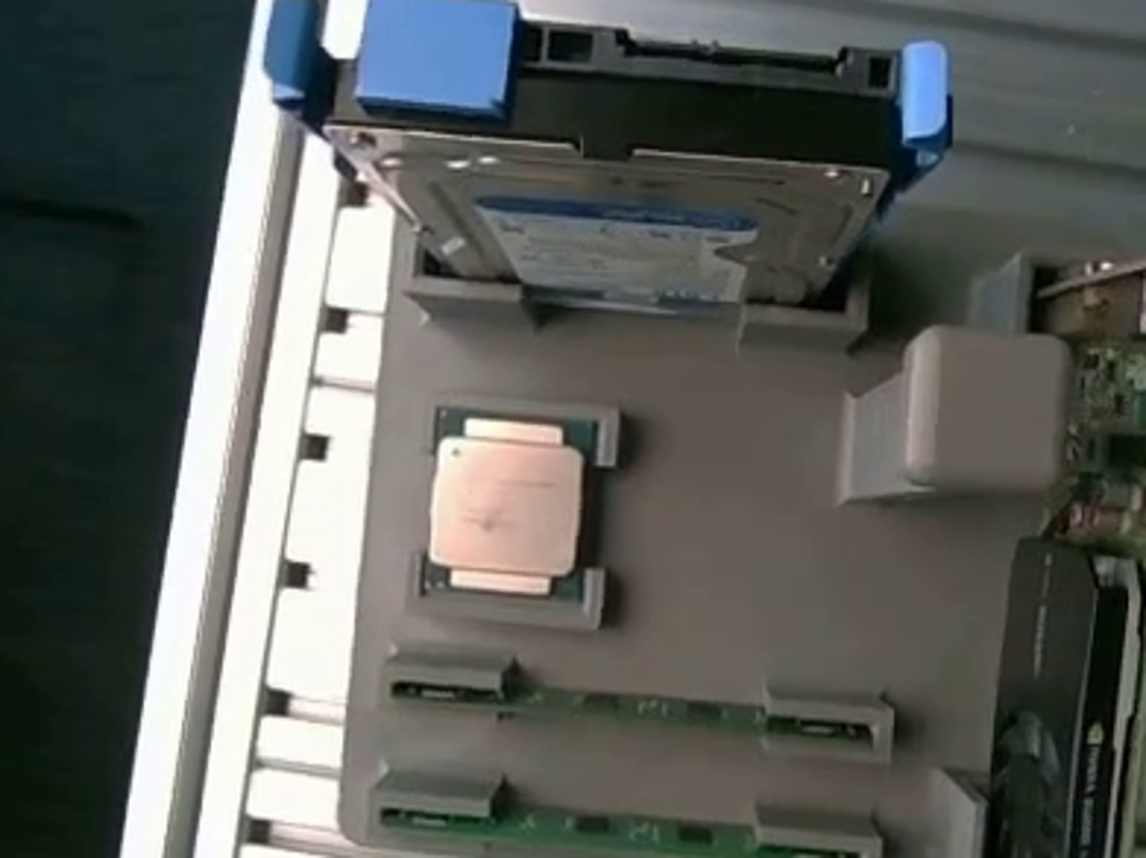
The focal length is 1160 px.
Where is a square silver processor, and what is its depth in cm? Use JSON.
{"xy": [505, 496], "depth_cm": 33.4}
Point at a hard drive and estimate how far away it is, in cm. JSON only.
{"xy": [590, 165], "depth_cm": 20.8}
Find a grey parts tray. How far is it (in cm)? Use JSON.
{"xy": [781, 613], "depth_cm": 34.4}
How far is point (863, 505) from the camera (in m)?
0.346
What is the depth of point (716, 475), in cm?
34.7
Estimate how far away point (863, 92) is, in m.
0.201
